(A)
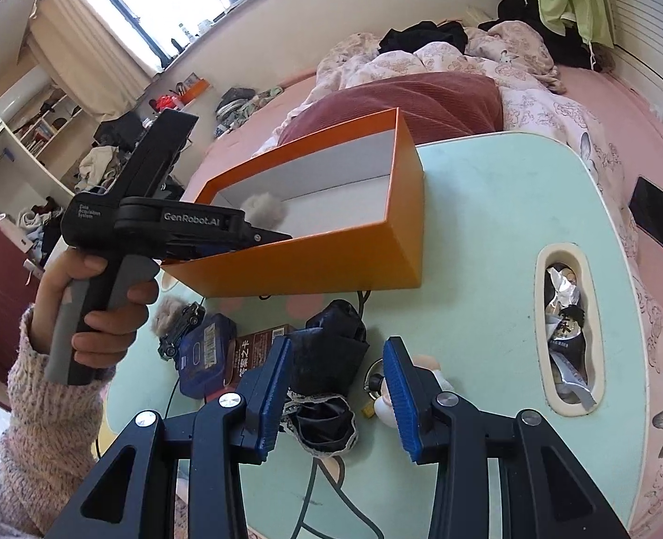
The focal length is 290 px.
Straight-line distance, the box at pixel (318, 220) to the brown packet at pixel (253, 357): 13.9 centimetres.
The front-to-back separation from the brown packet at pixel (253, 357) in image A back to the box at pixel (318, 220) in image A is 6.7 centimetres.
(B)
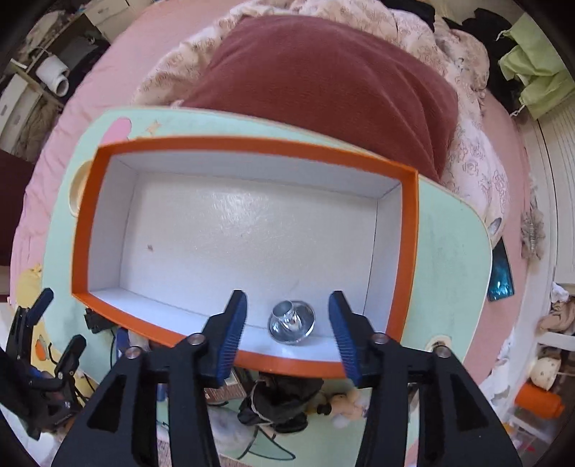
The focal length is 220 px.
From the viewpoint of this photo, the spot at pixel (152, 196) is 20.3 centimetres away.
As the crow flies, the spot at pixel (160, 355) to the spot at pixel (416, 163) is 28.5 centimetres.
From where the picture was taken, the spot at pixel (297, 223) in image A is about 28.8 centimetres away.
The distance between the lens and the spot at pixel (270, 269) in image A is 21.0 centimetres.
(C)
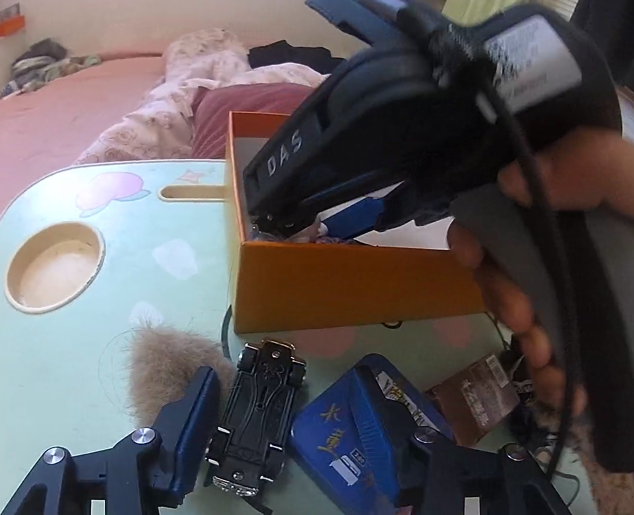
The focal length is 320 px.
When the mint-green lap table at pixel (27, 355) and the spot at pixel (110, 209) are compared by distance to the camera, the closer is the mint-green lap table at pixel (27, 355).
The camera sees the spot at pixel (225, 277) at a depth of 18.9 centimetres.
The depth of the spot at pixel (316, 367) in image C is 16.4 centimetres.
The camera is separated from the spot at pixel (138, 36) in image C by 86.5 centimetres.
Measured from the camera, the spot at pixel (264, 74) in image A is 123.5 centimetres away.
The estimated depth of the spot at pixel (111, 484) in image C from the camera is 4.7 centimetres.
